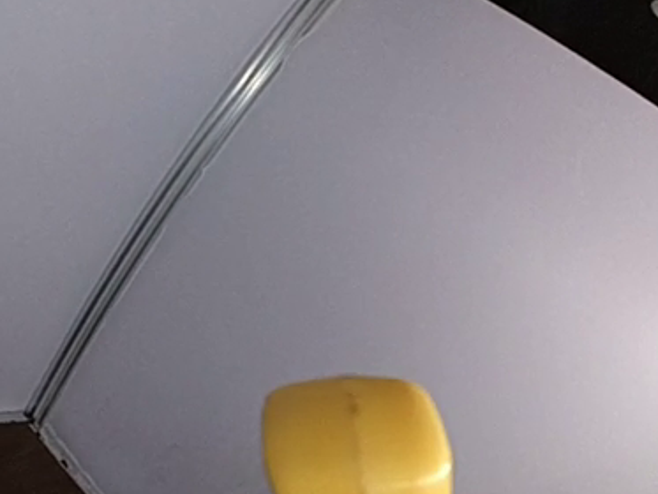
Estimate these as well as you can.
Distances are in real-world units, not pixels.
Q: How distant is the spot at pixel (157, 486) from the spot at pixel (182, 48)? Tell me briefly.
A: 64.4 centimeters or so.
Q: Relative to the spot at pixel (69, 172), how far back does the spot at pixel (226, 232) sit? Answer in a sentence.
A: Depth difference is 14.7 centimeters.
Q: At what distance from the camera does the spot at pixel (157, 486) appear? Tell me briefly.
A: 83.9 centimeters, roughly.
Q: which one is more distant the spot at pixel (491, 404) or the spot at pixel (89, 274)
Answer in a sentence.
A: The more distant is the spot at pixel (89, 274).
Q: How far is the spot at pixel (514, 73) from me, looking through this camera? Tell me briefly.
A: Close to 78.4 centimeters.
